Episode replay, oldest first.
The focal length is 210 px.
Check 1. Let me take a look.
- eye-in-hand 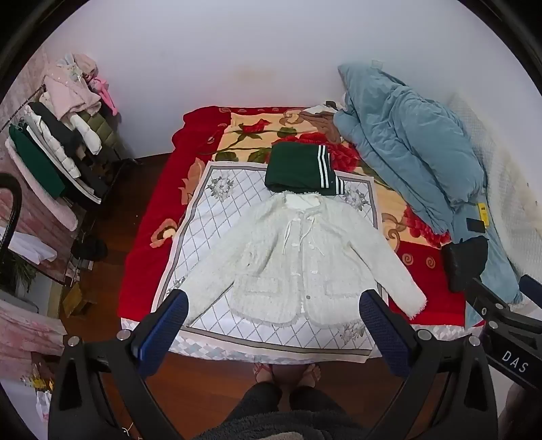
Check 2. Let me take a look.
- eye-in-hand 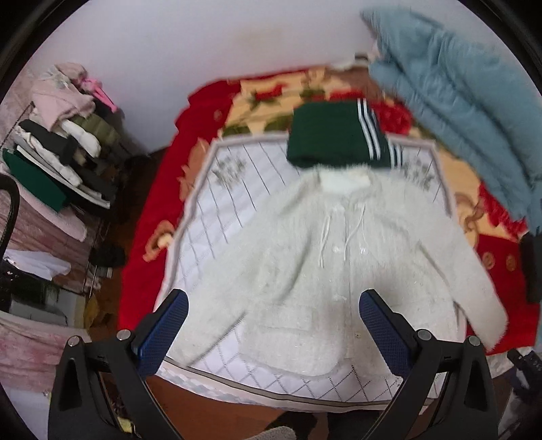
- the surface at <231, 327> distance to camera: 43.9 centimeters
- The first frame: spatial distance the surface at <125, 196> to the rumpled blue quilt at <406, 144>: 204.8 centimeters
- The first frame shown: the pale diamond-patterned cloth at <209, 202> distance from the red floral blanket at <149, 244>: 32.3 centimeters
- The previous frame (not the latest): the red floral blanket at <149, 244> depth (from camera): 77.4 centimeters
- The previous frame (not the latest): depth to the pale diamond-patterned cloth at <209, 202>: 88.0 centimeters
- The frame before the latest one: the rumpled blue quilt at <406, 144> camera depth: 76.6 centimeters
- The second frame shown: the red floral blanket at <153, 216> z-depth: 67.1 centimeters
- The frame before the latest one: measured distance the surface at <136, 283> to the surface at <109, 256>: 90.3 centimeters
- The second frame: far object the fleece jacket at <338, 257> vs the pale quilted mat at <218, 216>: the pale quilted mat
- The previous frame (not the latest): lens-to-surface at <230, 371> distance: 88.8 centimeters
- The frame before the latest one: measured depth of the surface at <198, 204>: 87.5 centimeters
